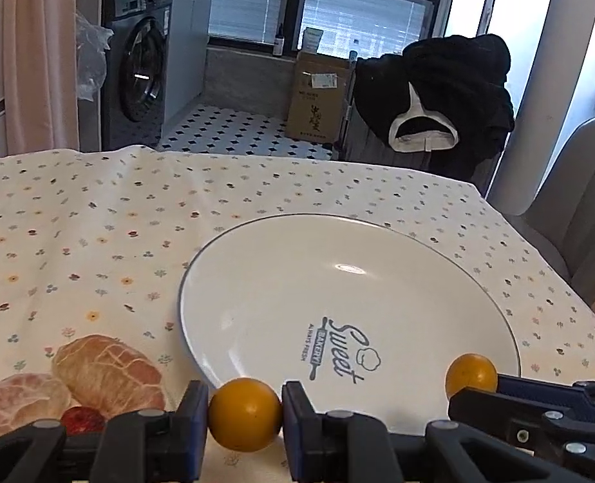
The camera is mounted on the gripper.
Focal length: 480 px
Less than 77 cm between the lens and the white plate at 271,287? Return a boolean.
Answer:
True
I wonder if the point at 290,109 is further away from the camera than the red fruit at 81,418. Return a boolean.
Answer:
True
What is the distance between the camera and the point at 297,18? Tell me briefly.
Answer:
The point at 297,18 is at a depth of 256.6 cm.
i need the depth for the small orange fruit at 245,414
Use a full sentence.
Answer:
The small orange fruit at 245,414 appears at a camera distance of 12.8 cm.
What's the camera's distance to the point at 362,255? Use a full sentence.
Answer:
The point at 362,255 appears at a camera distance of 35.0 cm.
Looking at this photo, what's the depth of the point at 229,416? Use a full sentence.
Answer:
From where the picture was taken, the point at 229,416 is about 12.7 cm away.
